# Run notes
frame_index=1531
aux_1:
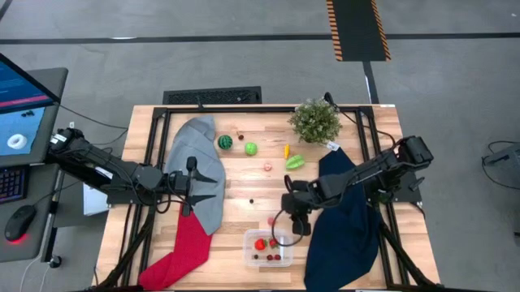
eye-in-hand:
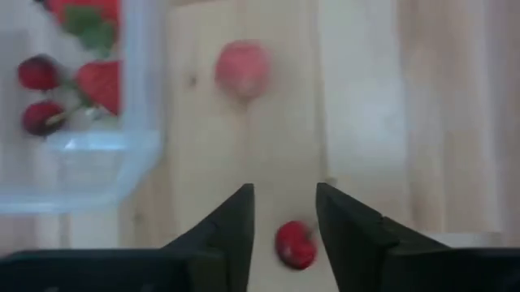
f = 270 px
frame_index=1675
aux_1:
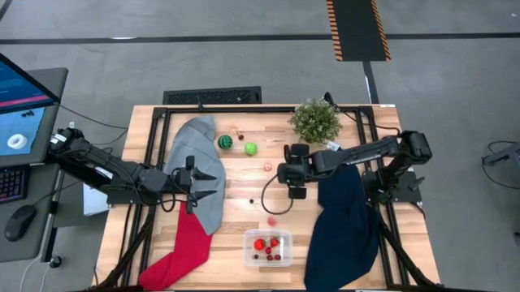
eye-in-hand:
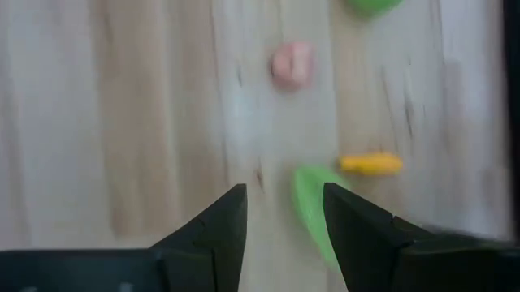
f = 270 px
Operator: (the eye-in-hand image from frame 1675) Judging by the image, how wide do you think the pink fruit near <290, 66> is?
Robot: 3 centimetres
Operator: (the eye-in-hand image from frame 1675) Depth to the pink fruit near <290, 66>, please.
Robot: 19 centimetres
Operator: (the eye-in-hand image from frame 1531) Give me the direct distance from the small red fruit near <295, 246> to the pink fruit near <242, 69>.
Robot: 10 centimetres
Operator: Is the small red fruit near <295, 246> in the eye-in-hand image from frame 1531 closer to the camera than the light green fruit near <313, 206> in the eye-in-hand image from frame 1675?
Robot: Yes
